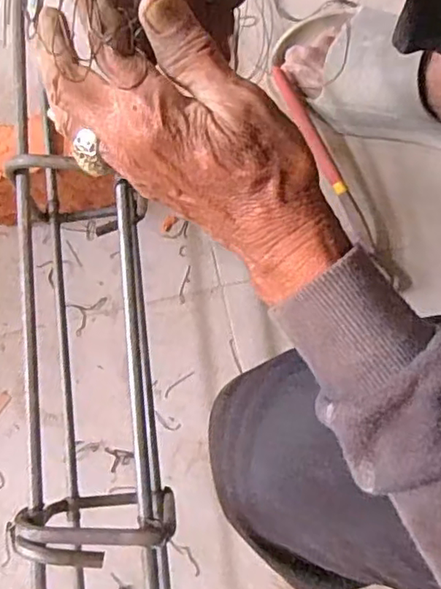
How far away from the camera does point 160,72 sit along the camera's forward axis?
0.243 metres

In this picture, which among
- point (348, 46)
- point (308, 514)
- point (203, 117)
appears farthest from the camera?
point (348, 46)

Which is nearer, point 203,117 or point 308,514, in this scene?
point 203,117

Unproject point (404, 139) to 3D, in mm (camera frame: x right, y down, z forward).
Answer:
(173, -146, 554)

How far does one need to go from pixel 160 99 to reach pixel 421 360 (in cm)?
15.1

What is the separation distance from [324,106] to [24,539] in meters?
0.423

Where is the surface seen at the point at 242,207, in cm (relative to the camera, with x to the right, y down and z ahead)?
(0.9, -3.8, 25.3)

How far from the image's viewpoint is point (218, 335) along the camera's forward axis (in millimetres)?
526

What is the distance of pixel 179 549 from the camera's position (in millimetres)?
496

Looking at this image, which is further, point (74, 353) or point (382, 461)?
point (74, 353)

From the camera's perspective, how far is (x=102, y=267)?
0.531 m

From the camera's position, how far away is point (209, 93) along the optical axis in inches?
9.45

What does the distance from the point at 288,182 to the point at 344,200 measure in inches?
11.58

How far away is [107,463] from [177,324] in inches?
5.26

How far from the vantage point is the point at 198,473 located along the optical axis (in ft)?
1.678

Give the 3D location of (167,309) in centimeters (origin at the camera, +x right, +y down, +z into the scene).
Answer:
(-4.9, 1.3, 52.7)

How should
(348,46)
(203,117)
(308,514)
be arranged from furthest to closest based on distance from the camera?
(348,46), (308,514), (203,117)

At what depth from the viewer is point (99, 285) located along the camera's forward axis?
1.736 ft

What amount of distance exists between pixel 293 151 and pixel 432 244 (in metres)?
0.349

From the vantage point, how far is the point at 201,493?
0.508 metres

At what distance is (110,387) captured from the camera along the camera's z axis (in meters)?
0.520

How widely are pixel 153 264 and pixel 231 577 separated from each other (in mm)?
272

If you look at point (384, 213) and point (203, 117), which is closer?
point (203, 117)
